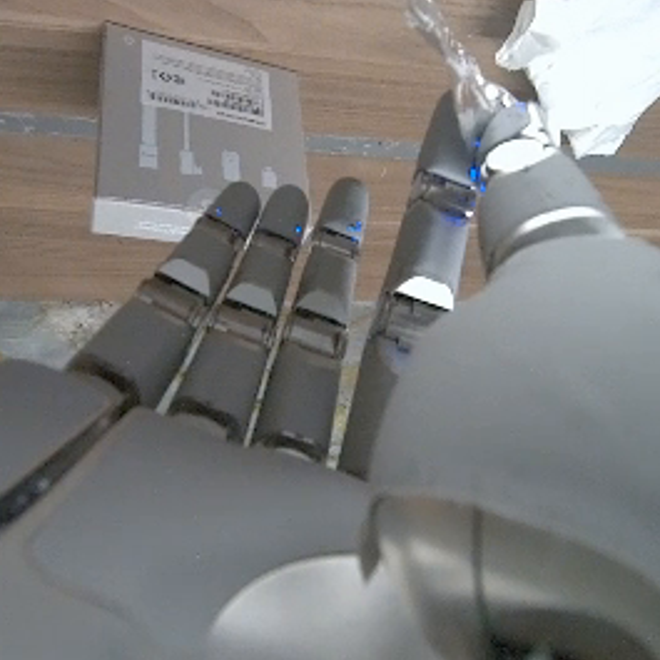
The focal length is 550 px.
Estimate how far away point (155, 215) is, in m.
0.267
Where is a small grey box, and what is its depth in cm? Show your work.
Position in the image: (202, 130)
Endpoints: (100, 129), (302, 141)
Span in the image = √((302 − 100)² + (141 − 129)²) = 202 px
True span ≈ 10.5 cm
Distance = focal length × true span ÷ span in the image = 550 × 10.5 ÷ 202 = 28.6 cm
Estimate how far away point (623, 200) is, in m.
0.510
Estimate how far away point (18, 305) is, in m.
0.560
